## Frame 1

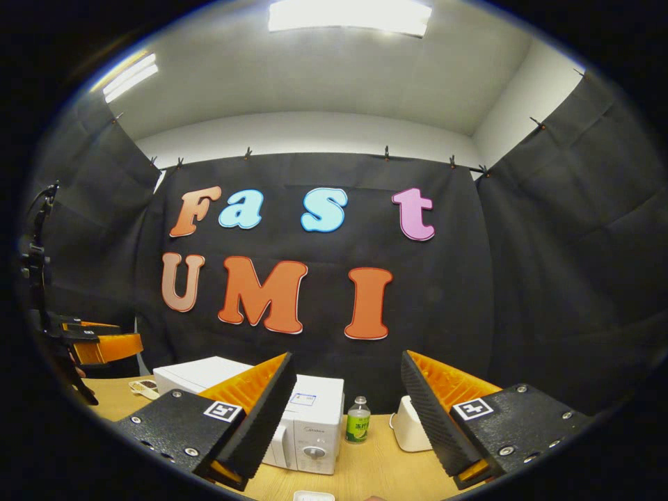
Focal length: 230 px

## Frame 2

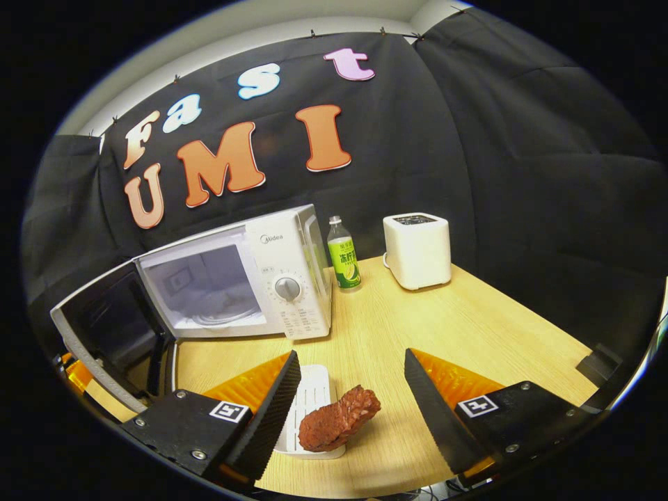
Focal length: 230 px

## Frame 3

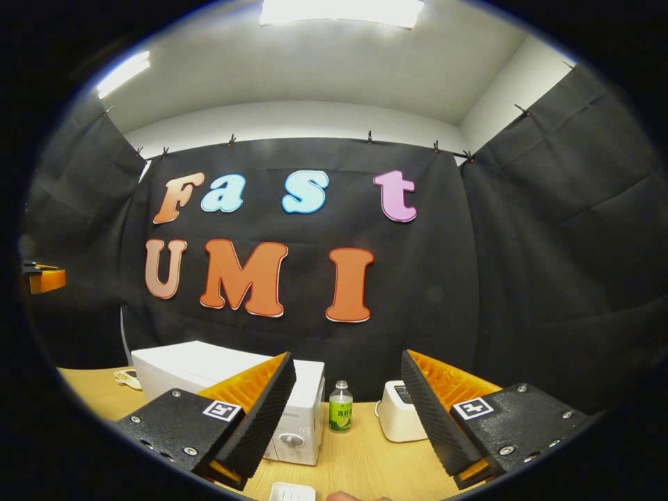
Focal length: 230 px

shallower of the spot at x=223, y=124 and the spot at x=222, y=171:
the spot at x=222, y=171
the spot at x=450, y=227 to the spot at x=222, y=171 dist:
110.5 cm
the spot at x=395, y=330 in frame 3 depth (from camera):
73.2 cm
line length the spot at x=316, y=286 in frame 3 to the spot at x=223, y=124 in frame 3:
202.5 cm
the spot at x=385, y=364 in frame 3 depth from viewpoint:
69.5 cm
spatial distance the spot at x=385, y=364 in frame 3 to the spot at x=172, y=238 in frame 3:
107.0 cm
